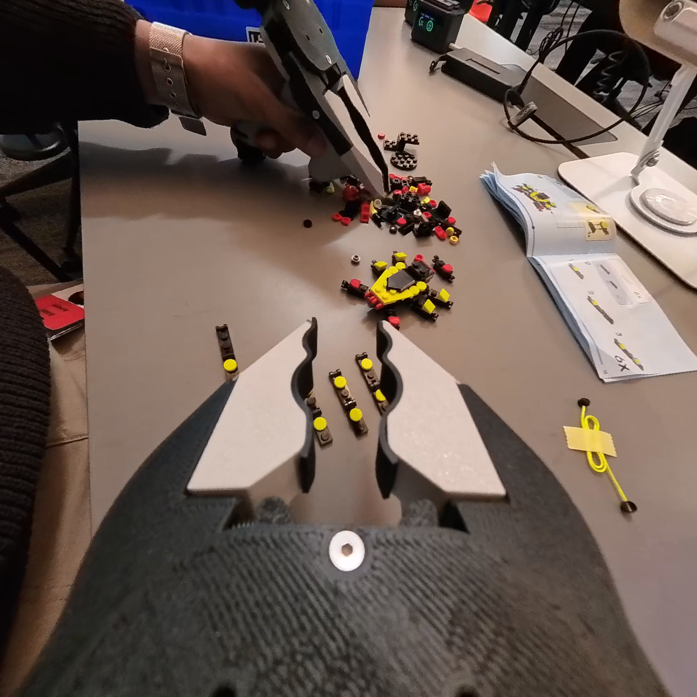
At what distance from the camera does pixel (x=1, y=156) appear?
121.3cm

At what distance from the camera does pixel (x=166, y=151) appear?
30.1cm

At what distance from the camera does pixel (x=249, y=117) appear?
25.3cm

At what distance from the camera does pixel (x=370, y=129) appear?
27.5cm

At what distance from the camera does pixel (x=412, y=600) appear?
4.4cm

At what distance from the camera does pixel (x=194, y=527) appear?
5.7cm

